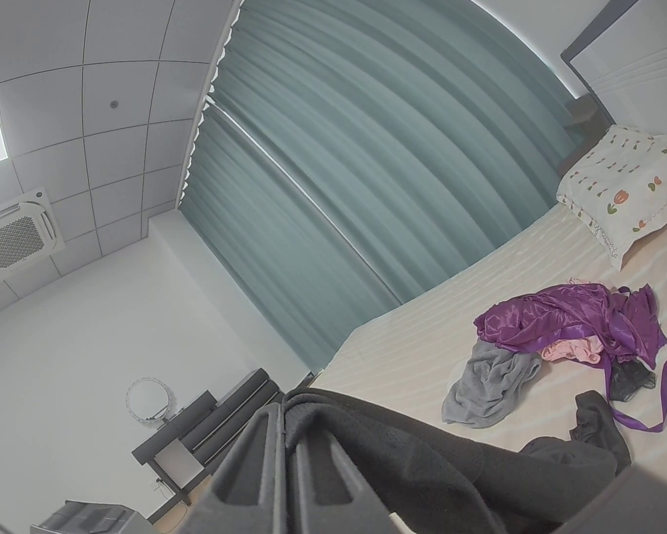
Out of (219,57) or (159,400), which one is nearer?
(219,57)

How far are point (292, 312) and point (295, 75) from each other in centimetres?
219.4

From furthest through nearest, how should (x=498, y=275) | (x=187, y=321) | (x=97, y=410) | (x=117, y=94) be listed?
(x=187, y=321) > (x=97, y=410) > (x=117, y=94) > (x=498, y=275)

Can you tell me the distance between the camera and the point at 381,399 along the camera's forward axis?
0.829 m

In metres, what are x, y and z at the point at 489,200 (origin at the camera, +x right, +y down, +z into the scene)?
(0.925, -0.386, 1.381)

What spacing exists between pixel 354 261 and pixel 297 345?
1.435m

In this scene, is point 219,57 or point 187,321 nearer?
point 219,57

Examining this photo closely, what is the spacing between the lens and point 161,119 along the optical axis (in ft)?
5.837

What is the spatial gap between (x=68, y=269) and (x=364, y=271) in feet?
11.130

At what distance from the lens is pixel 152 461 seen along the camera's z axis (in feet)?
5.473

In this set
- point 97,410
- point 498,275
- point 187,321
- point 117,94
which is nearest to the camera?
point 498,275

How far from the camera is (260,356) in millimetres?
2743

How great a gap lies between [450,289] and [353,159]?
1.038m

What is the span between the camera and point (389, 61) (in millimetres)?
1280

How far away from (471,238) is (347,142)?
1.004 m

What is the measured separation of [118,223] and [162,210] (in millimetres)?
664

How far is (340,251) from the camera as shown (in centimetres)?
205.3

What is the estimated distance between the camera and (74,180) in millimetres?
1400

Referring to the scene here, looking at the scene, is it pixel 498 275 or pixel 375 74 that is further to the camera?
pixel 375 74

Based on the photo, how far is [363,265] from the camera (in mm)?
1999

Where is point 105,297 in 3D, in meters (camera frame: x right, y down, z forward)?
(-2.708, 0.351, 2.214)

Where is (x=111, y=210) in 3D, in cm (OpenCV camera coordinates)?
(-238.0, -66.2, 203.8)

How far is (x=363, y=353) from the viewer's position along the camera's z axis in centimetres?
136.1
